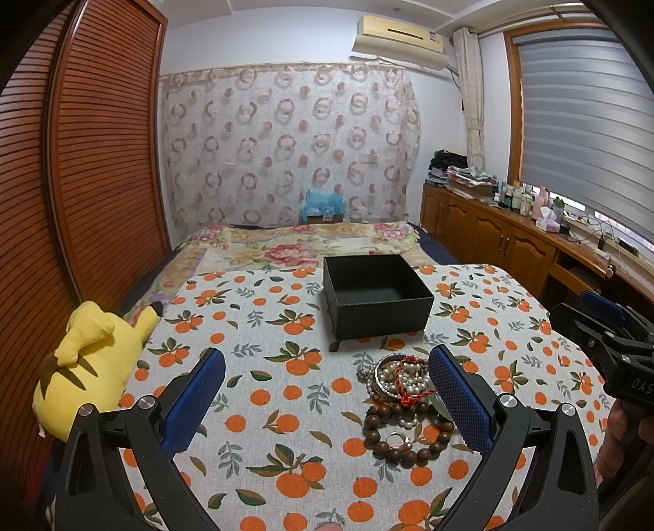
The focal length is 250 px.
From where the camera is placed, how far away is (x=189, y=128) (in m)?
1.638

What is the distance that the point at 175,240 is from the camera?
2089mm

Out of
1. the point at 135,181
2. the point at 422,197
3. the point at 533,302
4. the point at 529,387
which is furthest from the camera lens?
the point at 422,197

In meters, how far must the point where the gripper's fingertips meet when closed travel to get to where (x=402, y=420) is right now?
0.149

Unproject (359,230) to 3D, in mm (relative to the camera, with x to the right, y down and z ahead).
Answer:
(202, -286, 1506)

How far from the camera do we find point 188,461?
0.520 feet

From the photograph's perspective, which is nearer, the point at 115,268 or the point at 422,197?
the point at 115,268

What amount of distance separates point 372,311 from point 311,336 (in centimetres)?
8.7

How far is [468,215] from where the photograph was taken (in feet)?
5.402

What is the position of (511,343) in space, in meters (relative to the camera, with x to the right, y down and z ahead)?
(0.277, 0.098, 0.292)

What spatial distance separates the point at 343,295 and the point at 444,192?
194.5cm

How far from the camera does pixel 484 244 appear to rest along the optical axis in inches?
58.72

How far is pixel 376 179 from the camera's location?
2.122m

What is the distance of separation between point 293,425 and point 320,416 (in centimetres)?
2.7

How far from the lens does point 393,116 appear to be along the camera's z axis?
6.063ft

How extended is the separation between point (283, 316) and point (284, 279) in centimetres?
9.9

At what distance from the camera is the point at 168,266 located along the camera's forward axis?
38.41 inches

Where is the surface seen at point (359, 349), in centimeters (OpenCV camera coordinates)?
(4.0, 8.9, 30.1)

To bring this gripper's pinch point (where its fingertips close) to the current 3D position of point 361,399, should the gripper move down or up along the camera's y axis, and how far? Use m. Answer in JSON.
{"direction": "down", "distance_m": 0.091}

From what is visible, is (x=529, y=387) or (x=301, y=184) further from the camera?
(x=301, y=184)

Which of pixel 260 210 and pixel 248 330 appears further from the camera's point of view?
pixel 260 210

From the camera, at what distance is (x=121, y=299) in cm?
75.0

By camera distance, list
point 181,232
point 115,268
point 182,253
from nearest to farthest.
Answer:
point 115,268
point 182,253
point 181,232

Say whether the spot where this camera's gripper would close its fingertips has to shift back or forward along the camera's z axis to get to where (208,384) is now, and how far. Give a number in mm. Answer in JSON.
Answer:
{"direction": "back", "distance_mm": 41}

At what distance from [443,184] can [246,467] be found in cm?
235.6

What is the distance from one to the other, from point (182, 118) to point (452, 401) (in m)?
2.432

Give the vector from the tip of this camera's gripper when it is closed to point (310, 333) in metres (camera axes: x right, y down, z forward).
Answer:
(-0.021, 0.039, 0.194)
